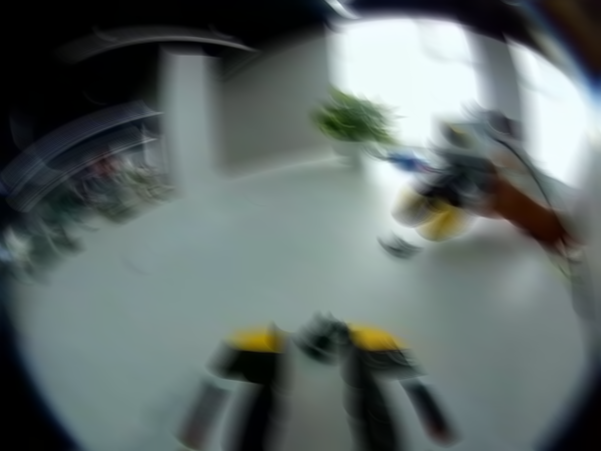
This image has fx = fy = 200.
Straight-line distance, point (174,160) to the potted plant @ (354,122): eighty-three inches.
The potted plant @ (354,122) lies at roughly twenty-eight inches from the camera.
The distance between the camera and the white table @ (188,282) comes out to seven inches.
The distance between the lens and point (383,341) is three inches.
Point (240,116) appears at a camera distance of ninety-three inches.
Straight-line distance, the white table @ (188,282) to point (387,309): eight inches.
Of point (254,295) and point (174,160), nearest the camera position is point (254,295).
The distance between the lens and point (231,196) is nineteen inches.
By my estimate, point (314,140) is eighty-five inches from the camera.
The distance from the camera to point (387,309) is five inches.
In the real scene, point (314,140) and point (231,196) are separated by seventy-eight inches, point to point.
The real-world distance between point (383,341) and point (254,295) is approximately five inches.
